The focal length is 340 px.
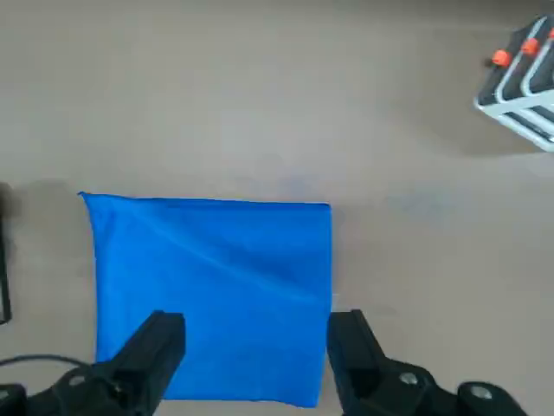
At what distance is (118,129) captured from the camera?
1.678 feet

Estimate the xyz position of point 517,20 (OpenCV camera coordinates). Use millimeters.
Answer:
(371, -299, 520)

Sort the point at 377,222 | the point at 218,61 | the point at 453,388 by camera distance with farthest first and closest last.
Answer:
the point at 453,388 > the point at 377,222 > the point at 218,61

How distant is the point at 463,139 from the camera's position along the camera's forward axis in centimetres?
54.2

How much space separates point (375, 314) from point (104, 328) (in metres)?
0.454

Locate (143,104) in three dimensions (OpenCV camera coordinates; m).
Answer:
(-0.208, -0.164, 0.508)

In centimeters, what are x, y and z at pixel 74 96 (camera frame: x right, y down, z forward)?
(-31.1, -17.4, 50.2)

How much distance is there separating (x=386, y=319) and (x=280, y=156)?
331mm

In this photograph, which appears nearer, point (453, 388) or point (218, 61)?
point (218, 61)

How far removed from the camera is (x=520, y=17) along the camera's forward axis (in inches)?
20.48

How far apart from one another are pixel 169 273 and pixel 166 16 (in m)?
0.392

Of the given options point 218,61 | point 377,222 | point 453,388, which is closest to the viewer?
point 218,61

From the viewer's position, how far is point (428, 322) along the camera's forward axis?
0.579 meters

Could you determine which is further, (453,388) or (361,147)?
(453,388)

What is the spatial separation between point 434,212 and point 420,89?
0.200m

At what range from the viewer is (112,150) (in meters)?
0.515

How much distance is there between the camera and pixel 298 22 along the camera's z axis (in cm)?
50.4

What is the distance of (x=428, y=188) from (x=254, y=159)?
0.952 ft

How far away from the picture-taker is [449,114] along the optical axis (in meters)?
0.535

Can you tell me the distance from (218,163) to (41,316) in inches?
15.19

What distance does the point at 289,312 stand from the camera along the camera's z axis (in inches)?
22.06

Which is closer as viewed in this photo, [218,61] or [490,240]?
[218,61]

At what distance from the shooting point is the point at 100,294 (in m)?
0.540
